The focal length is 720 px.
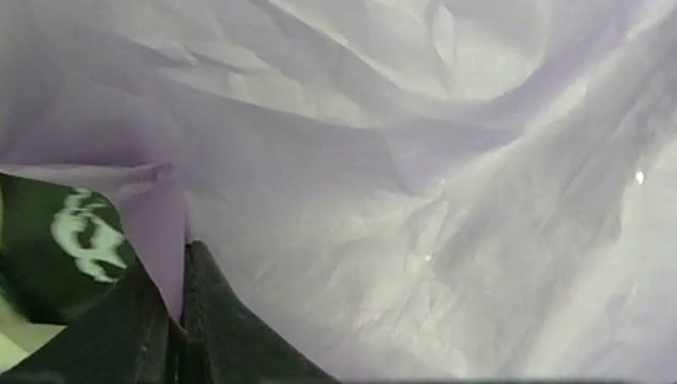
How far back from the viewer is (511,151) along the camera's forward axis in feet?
0.61

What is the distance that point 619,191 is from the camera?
0.20 metres

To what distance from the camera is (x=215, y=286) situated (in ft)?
0.36

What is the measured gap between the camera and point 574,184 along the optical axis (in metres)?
0.20

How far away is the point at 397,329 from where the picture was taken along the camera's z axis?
8.12 inches

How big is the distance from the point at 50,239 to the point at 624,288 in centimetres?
15.8

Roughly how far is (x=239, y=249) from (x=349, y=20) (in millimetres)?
62

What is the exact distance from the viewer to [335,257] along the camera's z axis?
0.19 meters

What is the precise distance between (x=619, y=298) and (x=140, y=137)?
14.1 cm

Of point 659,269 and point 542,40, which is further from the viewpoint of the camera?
point 659,269

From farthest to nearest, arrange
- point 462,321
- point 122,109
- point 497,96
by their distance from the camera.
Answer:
point 462,321 > point 497,96 > point 122,109

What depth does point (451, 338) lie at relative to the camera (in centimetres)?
21.2

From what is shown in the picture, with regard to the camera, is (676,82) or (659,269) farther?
(659,269)

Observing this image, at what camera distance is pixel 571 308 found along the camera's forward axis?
217 millimetres

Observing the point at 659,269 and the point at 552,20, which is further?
the point at 659,269

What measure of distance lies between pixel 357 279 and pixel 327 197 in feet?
0.09

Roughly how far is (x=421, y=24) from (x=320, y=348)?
0.299 ft

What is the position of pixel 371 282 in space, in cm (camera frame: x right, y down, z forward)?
(0.8, 2.4, 19.7)

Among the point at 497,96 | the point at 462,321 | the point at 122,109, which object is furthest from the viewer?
the point at 462,321

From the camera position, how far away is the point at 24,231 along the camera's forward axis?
18.1cm

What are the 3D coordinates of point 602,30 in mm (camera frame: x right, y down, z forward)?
(58, -36, 174)

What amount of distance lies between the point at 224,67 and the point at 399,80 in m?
0.04

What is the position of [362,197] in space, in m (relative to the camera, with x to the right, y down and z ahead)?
(0.005, 0.001, 0.183)
